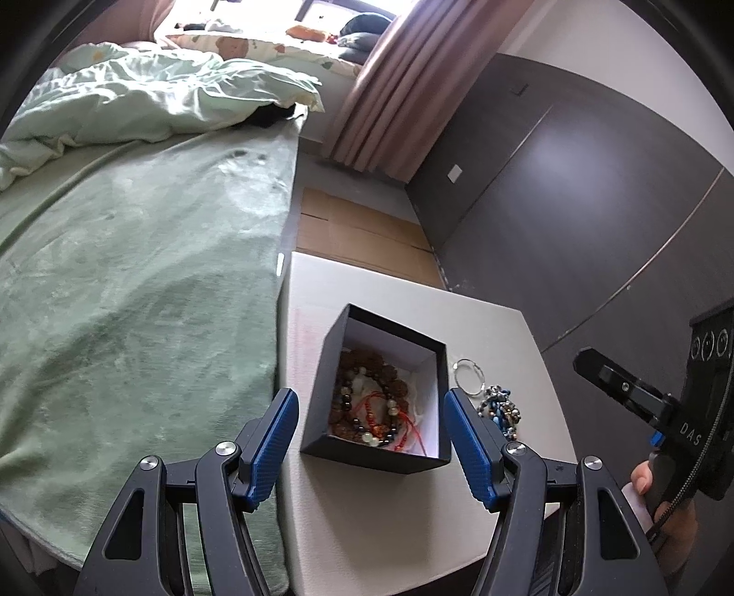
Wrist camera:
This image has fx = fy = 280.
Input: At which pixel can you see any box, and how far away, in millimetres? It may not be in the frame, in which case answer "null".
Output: column 337, row 344, 212 mm
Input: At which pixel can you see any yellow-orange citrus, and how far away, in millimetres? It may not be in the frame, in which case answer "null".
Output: null
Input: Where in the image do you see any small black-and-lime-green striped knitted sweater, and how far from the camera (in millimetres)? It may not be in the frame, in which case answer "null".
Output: null
